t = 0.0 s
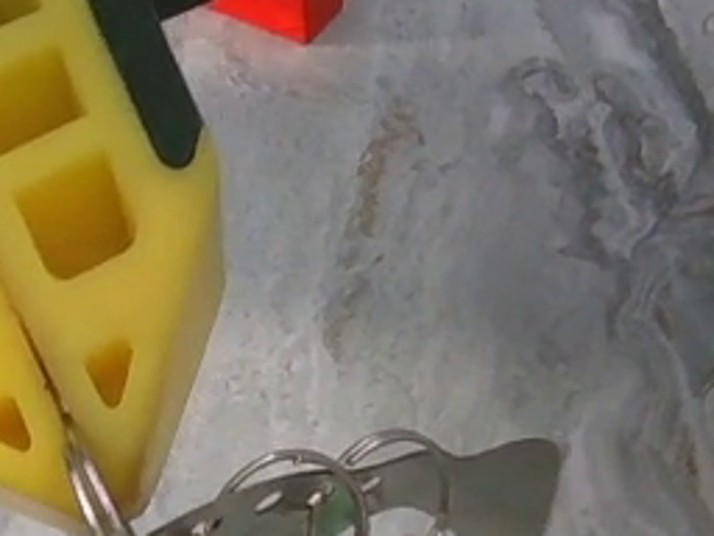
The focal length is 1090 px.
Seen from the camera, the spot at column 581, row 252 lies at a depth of 38.7 cm.
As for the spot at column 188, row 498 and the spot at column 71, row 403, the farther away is the spot at column 188, row 498.
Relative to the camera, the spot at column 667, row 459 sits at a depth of 33.6 cm.
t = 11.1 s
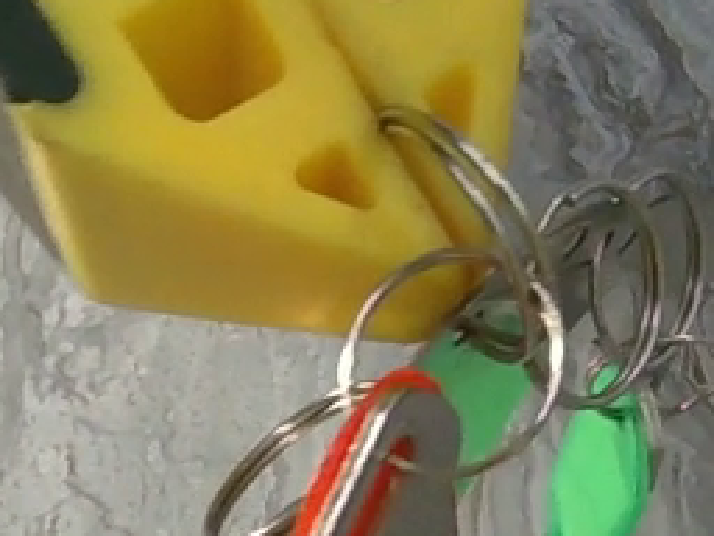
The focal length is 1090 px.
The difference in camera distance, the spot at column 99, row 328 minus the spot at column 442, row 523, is 24.2 cm.
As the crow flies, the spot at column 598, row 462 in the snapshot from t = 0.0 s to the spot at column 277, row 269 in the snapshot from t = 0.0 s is 12.6 cm.
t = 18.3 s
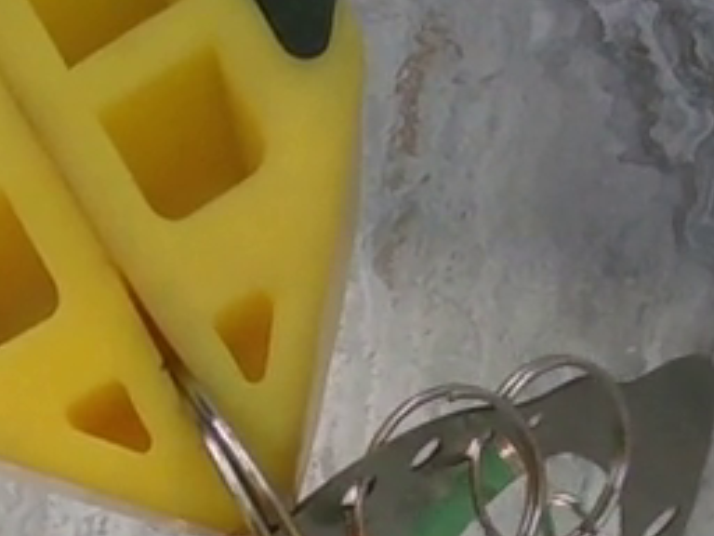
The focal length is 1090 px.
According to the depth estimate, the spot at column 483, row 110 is 38.4 cm from the camera.
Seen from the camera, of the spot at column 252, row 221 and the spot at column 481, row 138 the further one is the spot at column 481, row 138.
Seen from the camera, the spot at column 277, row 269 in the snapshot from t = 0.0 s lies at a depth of 38.4 cm.
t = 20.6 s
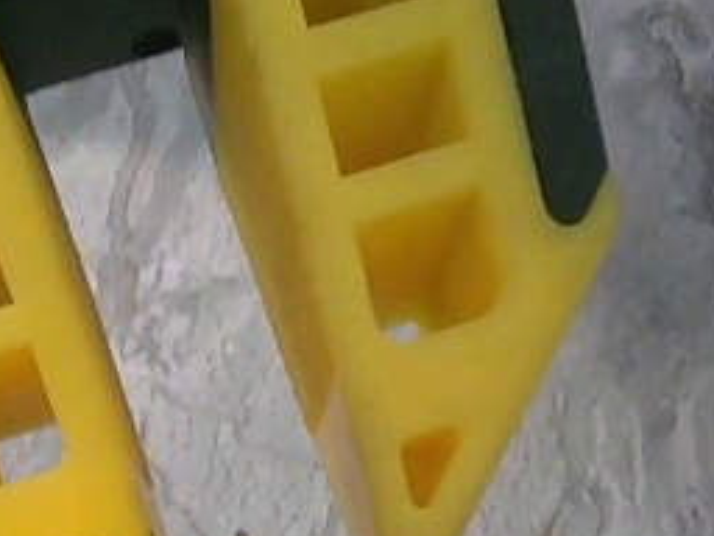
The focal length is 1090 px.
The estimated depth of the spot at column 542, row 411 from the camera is 32.0 cm.
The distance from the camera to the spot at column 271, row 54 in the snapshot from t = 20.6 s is 8.4 cm.
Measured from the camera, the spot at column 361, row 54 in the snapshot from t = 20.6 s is 8.6 cm away.
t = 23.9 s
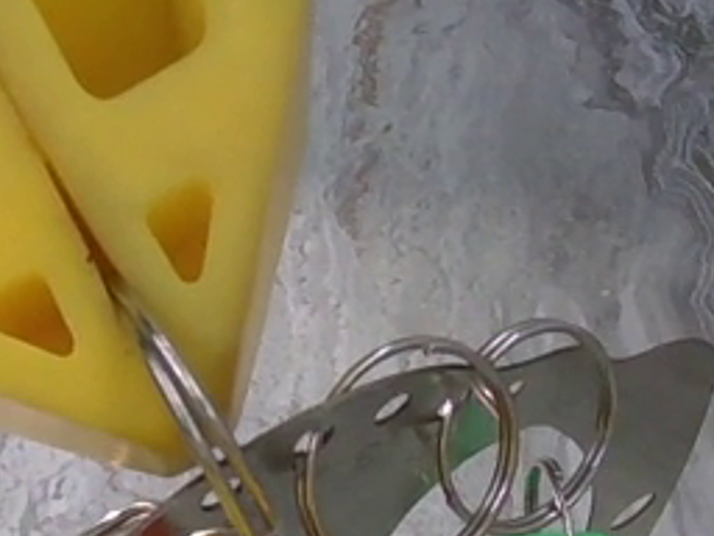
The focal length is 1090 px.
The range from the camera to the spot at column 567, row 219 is 33.0 cm.
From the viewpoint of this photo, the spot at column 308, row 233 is 33.1 cm away.
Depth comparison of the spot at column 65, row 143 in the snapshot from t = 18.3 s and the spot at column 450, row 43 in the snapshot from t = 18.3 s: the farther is the spot at column 450, row 43 in the snapshot from t = 18.3 s.
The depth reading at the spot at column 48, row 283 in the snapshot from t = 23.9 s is 7.2 cm.
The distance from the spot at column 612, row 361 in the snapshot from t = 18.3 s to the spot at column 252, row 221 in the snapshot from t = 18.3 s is 25.4 cm.
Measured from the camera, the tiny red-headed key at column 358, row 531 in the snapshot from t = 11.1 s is 8.6 cm away.
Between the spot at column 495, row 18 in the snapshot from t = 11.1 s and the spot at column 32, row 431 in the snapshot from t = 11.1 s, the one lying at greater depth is the spot at column 32, row 431 in the snapshot from t = 11.1 s.
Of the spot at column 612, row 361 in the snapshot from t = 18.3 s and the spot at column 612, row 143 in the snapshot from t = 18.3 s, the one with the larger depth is the spot at column 612, row 143 in the snapshot from t = 18.3 s.
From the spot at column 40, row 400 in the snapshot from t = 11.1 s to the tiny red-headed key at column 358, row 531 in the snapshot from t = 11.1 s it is 25.3 cm.
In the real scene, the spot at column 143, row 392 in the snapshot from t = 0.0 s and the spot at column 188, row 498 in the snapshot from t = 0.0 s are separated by 23.0 cm, point to point.
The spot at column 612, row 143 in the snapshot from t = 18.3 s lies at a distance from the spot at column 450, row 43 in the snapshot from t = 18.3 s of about 7.2 cm.
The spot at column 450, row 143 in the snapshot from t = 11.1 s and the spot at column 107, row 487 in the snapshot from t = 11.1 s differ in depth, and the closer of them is the spot at column 450, row 143 in the snapshot from t = 11.1 s.
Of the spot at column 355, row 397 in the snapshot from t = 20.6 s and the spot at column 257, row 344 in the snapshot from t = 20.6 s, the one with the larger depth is the spot at column 257, row 344 in the snapshot from t = 20.6 s.
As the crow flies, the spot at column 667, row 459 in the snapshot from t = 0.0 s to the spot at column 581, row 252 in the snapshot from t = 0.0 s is 8.3 cm.
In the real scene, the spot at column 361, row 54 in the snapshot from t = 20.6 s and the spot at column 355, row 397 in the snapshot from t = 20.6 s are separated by 2.7 cm, point to point.
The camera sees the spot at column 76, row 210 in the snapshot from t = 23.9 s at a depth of 7.4 cm.
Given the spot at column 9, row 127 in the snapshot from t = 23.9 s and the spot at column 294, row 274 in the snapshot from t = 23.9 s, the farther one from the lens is the spot at column 294, row 274 in the snapshot from t = 23.9 s.
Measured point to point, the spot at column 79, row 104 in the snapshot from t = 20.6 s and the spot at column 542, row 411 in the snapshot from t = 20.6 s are 19.1 cm apart.
